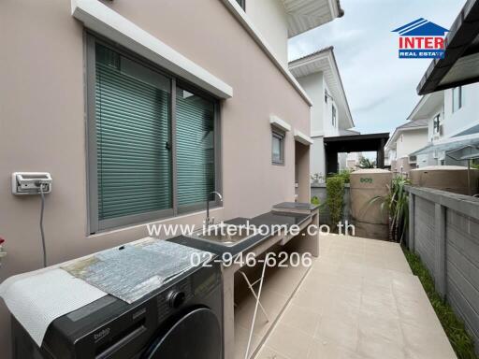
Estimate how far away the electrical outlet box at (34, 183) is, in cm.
97.5
